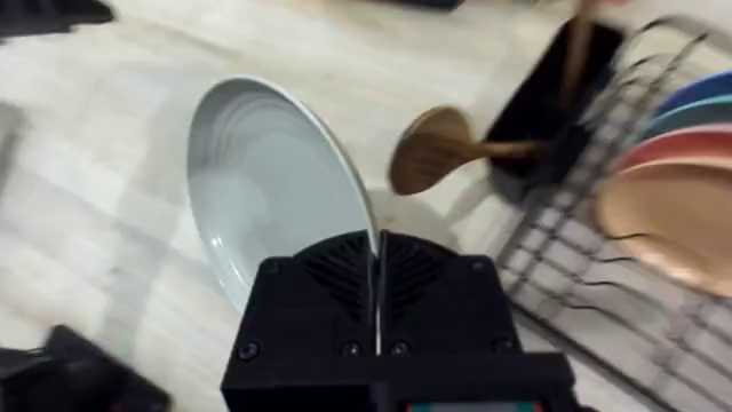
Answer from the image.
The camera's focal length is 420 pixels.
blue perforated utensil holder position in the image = No blue perforated utensil holder visible
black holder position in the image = (549, 103)
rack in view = True
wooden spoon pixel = (429, 149)
